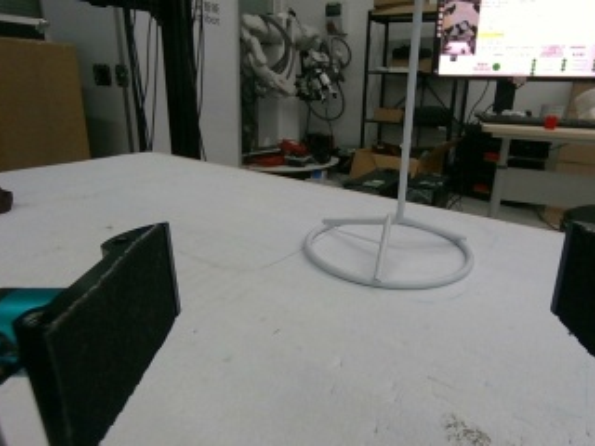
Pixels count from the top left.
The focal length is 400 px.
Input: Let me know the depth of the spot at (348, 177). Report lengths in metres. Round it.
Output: about 3.3 m
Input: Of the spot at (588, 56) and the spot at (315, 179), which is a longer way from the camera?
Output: the spot at (315, 179)
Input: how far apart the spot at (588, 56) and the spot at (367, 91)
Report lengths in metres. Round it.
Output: about 2.0 m
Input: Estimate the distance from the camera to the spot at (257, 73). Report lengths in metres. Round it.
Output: about 2.8 m
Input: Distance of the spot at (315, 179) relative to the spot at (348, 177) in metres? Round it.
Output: about 0.4 m
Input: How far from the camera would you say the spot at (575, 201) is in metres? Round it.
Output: about 1.6 m
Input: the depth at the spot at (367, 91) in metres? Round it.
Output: about 3.3 m
